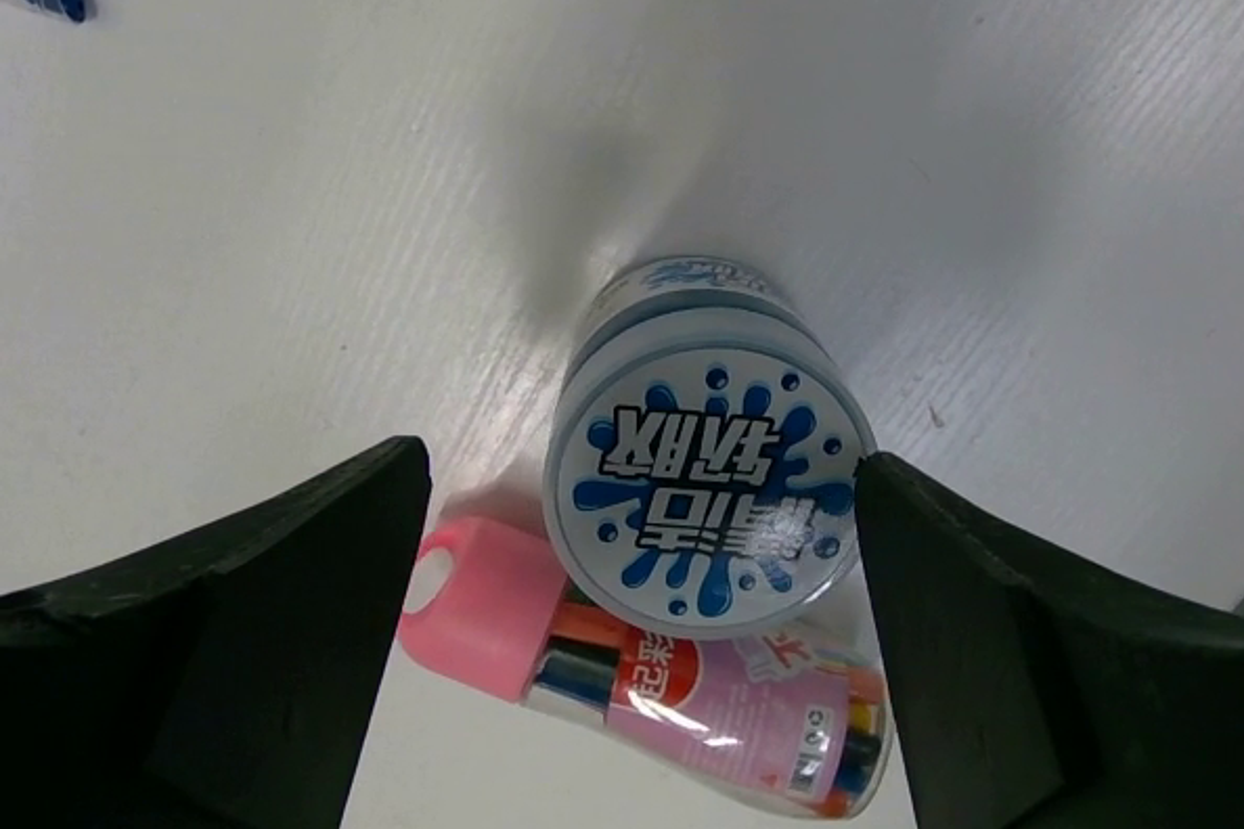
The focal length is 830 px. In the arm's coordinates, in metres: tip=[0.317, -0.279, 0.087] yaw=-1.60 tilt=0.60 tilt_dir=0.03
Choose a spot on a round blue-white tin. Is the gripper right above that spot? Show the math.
Round blue-white tin: pixel (708, 442)
Spot straight below the gripper: (637, 457)
Offset right in the image ≈ 0.013 m
Offset up in the image ≈ 0.002 m
Image right, in the arm's axes = (cos(yaw), sin(yaw)) = (cos(-1.60), sin(-1.60)) = (-0.029, -1.000)
Image up, in the arm's axes = (-sin(yaw), cos(yaw)) = (1.000, -0.029)
Move = offset right × image right + offset up × image up = 0.013 × (-0.029, -1.000) + 0.002 × (1.000, -0.029) = (0.002, -0.013) m
Target = tip + move = (0.317, -0.279) + (0.002, -0.013) = (0.319, -0.292) m
Distance to move = √(0.002² + (-0.013)²) = 0.013 m
Lined up (within 0.02 m)? 0.013 < 0.02, so yes
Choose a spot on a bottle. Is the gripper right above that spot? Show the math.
Bottle: pixel (775, 714)
Spot straight below the gripper: (637, 457)
Offset right in the image ≈ 0.031 m
Offset up in the image ≈ -0.083 m
Image right, in the arm's axes = (cos(yaw), sin(yaw)) = (cos(-1.60), sin(-1.60)) = (-0.029, -1.000)
Image up, in the arm's axes = (-sin(yaw), cos(yaw)) = (1.000, -0.029)
Move = offset right × image right + offset up × image up = 0.031 × (-0.029, -1.000) + (-0.083) × (1.000, -0.029) = (-0.084, -0.029) m
Target = tip + move = (0.317, -0.279) + (-0.084, -0.029) = (0.233, -0.308) m
Distance to move = √((-0.084)² + (-0.029)²) = 0.089 m
Lined up (within 0.02 m)? 0.089 ≥ 0.02, so no
